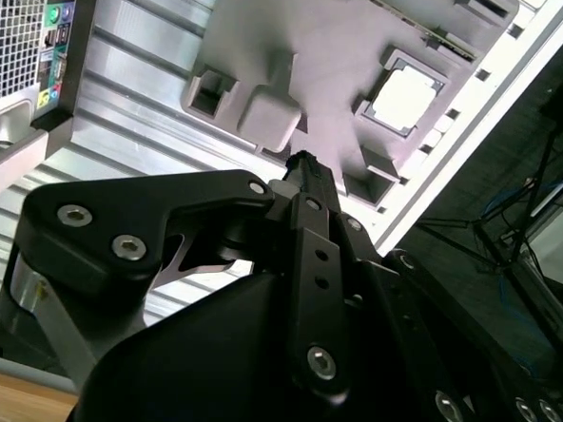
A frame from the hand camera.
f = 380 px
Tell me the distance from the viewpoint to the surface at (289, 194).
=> The depth is 13.4 centimeters.
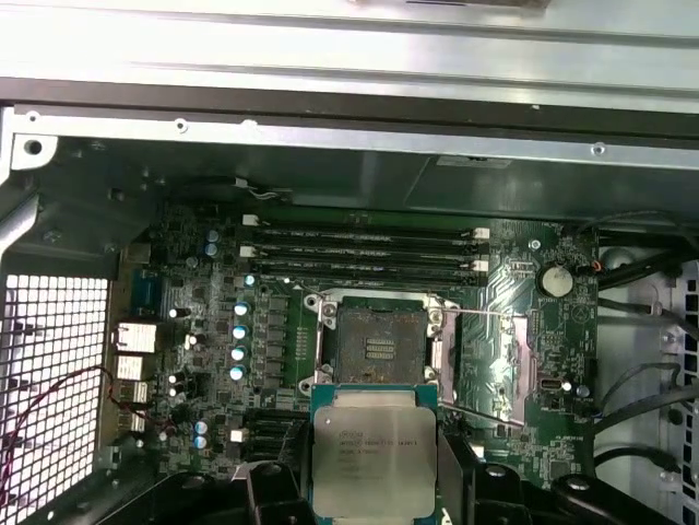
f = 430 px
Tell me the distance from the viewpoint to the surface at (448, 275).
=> The depth is 28.5 centimeters.
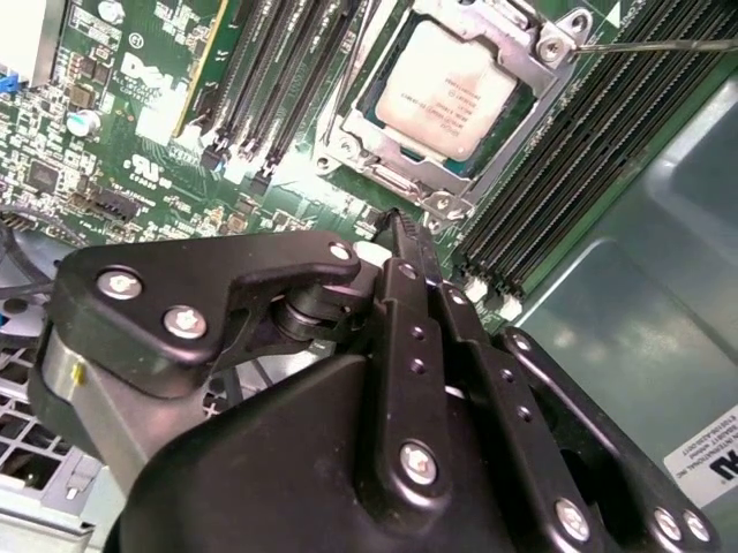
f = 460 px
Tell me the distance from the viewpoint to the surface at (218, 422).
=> The depth is 6.6 centimeters.
